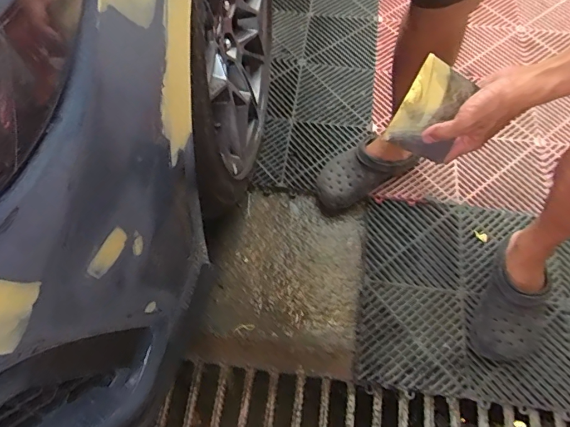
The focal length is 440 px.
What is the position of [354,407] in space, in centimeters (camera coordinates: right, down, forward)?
(12.8, 36.0, 81.7)

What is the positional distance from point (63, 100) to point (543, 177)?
1.090 m

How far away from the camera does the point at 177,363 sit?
0.728 meters

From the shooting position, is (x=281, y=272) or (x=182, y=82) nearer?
(x=182, y=82)

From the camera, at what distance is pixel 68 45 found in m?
0.309

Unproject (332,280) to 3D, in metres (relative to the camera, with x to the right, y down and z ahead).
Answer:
(0.100, 0.142, 0.937)

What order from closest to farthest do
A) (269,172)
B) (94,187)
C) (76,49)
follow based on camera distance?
(76,49) < (94,187) < (269,172)

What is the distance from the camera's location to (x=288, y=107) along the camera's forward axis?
1.146 metres

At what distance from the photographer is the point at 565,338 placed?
93.0cm

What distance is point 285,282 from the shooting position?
92.7 centimetres

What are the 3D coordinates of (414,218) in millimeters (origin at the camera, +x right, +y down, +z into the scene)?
(294, 12, 1001)

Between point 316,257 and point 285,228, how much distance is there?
9.5 cm

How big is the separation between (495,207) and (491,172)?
0.111 m

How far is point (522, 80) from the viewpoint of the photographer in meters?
0.497

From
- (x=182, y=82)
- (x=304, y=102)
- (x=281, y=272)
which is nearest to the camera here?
(x=182, y=82)

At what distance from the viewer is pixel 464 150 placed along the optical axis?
0.573 meters

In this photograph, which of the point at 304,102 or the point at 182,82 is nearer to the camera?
the point at 182,82

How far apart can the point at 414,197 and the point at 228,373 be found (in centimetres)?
56.4

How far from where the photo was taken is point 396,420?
2.731ft

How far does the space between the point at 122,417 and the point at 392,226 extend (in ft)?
2.173

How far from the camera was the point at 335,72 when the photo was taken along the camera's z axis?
3.944 feet

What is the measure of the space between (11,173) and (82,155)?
4.8 cm

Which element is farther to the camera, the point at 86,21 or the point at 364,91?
the point at 364,91
